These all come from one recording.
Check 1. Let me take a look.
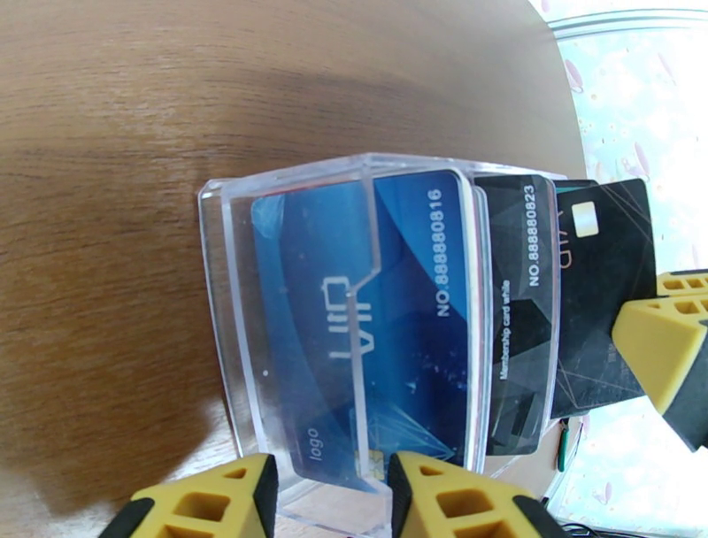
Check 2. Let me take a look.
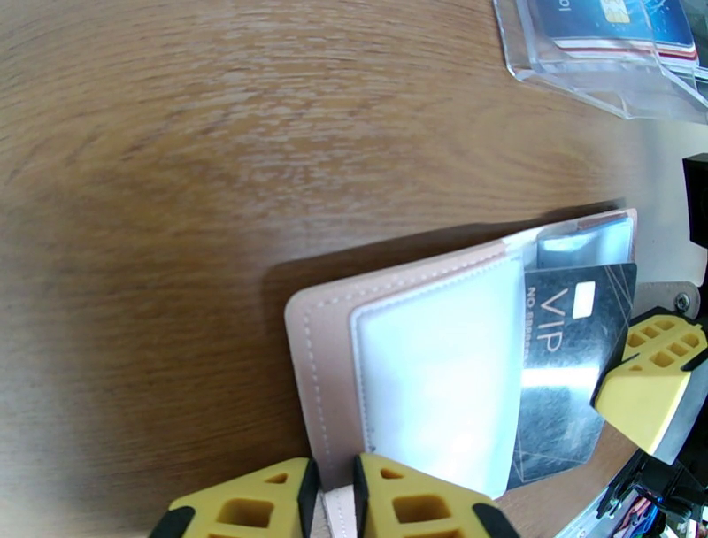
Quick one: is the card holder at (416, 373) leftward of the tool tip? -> No
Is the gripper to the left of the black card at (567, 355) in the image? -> Yes
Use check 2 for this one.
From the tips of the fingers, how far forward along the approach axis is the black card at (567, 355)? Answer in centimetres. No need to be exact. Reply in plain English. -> About 2 cm.
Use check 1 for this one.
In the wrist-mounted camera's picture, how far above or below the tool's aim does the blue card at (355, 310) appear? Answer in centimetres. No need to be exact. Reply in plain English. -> 4 cm up in the wrist view.
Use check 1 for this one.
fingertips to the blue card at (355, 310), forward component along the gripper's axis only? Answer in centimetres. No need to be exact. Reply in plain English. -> It's 1 cm.
